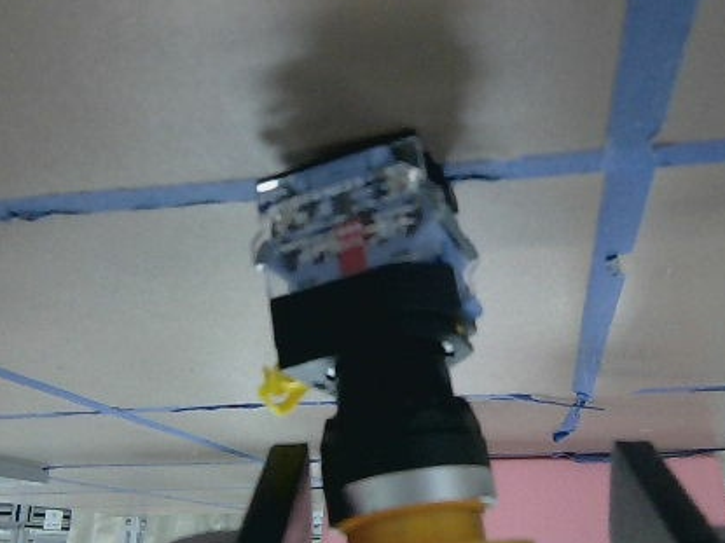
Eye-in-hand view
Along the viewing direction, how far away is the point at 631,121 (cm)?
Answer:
14.8 centimetres
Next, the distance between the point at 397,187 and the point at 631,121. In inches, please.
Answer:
1.8 inches
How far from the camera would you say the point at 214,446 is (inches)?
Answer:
22.2 inches
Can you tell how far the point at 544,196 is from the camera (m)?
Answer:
0.179 metres
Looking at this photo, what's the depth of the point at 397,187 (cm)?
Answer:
14.8 centimetres
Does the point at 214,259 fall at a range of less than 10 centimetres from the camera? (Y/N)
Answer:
N
